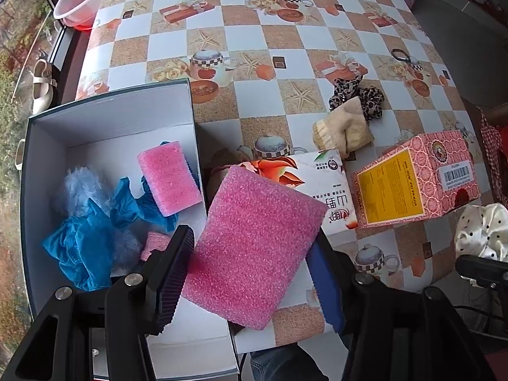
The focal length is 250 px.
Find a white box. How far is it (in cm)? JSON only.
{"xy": [101, 133], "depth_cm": 28.7}
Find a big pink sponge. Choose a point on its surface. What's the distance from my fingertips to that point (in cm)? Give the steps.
Where the fingertips would meet: at (247, 233), depth ≈ 13.1 cm
Big pink sponge: at (262, 227), depth ≈ 10.1 cm
Forward = object depth - fingertip depth = 10.1 - 13.1 = -3.0 cm
Right of the fingertips ≈ 0.6 cm
Down from the fingertips ≈ -1.0 cm
Distance = sqrt(forward^2 + right^2 + down^2) = sqrt((-3.0)^2 + 0.6^2 + (-1.0)^2) = 3.2 cm
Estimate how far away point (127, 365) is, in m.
0.04
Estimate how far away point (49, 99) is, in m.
0.66
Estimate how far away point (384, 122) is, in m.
0.36
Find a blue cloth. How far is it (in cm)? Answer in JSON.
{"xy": [83, 241], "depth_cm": 19.0}
